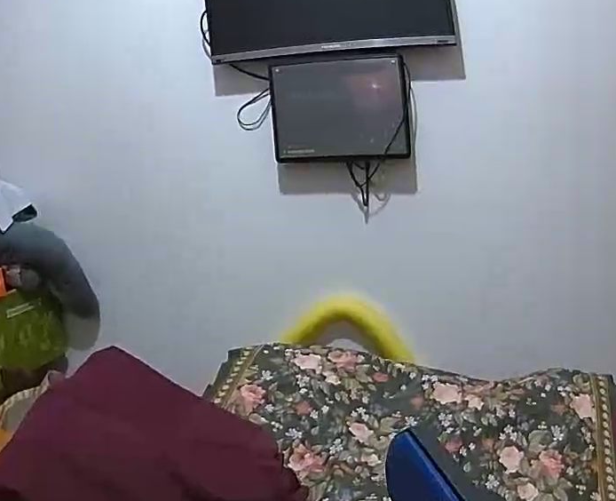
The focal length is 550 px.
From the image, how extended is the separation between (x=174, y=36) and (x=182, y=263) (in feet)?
2.443

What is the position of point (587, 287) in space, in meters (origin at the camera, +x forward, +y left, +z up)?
(1.527, -0.873, -0.096)

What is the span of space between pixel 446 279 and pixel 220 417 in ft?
3.805

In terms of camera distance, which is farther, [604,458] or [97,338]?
[97,338]

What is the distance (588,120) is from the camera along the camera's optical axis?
144.7 centimetres

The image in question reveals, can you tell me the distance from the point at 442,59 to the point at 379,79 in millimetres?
214

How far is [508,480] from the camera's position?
751mm

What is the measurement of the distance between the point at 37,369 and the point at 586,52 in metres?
2.067

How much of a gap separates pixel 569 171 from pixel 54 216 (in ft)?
5.668

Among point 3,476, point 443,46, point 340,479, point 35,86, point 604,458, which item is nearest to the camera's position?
point 3,476

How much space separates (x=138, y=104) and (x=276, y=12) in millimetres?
556

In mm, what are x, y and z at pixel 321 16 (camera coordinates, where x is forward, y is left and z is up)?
(1477, -71, 663)

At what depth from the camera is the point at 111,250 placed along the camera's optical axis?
179.6 cm

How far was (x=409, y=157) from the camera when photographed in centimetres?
157.3

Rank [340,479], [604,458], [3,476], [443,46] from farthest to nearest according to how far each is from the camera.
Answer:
1. [443,46]
2. [604,458]
3. [340,479]
4. [3,476]

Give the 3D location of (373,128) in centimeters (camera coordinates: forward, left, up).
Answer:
(150.4, -19.2, 33.6)

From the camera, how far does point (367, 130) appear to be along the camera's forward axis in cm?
150.7

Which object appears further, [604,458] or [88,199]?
[88,199]

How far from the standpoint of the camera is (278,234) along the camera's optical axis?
1.686m

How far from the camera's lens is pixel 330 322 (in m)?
1.690

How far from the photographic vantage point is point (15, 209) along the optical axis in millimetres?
1619

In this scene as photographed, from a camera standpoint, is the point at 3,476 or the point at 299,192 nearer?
the point at 3,476

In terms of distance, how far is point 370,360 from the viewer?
1.000 metres
